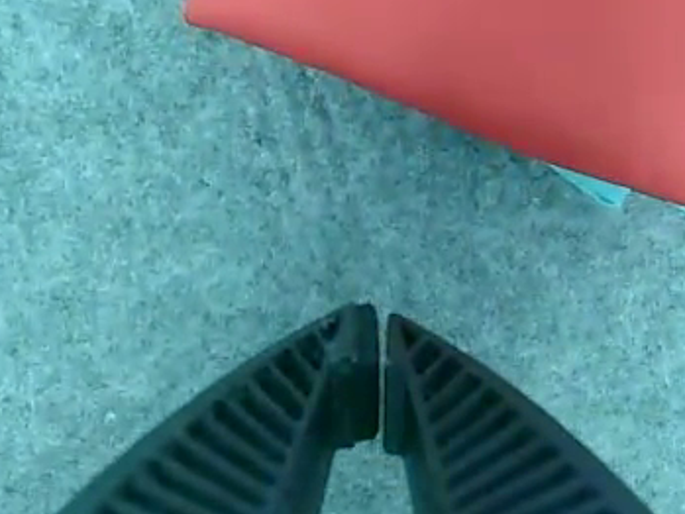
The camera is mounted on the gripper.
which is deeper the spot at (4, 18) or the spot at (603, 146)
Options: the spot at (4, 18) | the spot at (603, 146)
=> the spot at (4, 18)
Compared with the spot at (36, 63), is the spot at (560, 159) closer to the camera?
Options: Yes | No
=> Yes
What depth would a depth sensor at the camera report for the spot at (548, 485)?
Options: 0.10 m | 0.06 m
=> 0.10 m
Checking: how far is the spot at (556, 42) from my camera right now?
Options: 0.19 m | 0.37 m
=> 0.19 m
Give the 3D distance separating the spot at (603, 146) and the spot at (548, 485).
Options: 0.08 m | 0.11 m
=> 0.11 m
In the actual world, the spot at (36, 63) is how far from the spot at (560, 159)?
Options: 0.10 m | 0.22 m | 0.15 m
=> 0.15 m
